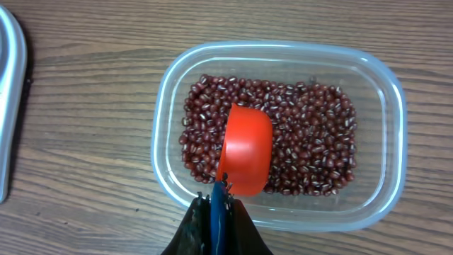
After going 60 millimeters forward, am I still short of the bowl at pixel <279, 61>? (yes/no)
yes

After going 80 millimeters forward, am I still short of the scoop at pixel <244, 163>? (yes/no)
no

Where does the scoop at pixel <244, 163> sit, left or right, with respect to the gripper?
right

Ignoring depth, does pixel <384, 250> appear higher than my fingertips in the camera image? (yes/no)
no

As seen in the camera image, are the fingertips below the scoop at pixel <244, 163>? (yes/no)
yes

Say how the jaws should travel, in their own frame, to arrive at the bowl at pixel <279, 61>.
right: 0.037 meters, then up: 0.046 meters, then forward: 0.090 meters

